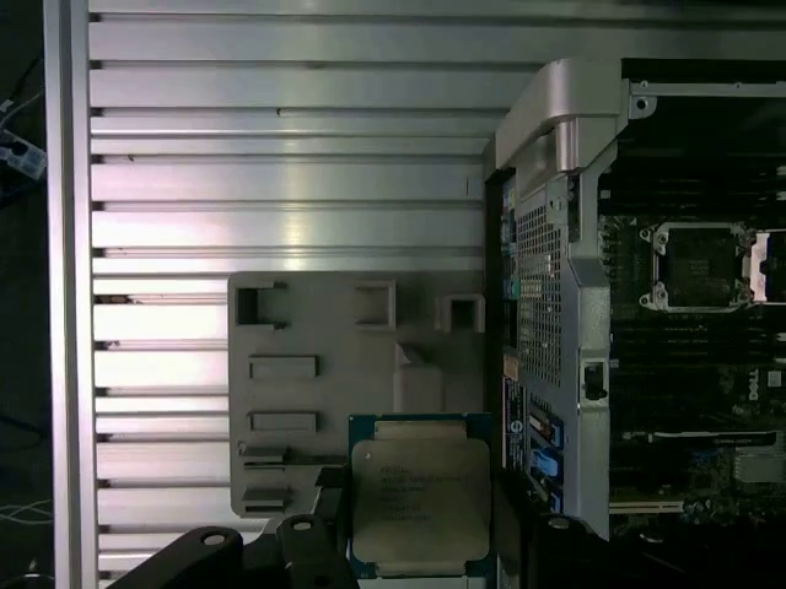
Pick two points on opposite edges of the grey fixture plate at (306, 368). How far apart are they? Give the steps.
Physical span ~ 21.3 cm
Edges: (230, 395), (482, 395)
Span in the image = 482 - 230 = 252 px
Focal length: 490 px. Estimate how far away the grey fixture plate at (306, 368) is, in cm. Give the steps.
Depth = focal length * physical span / span in the image = 490 * 21.3 / 252 = 41.4 cm
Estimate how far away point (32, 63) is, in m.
1.193
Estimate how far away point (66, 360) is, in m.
0.408
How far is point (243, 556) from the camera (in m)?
0.100
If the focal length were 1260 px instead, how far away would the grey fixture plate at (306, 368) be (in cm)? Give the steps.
Depth = focal length * physical span / span in the image = 1260 * 21.3 / 252 = 106.5 cm
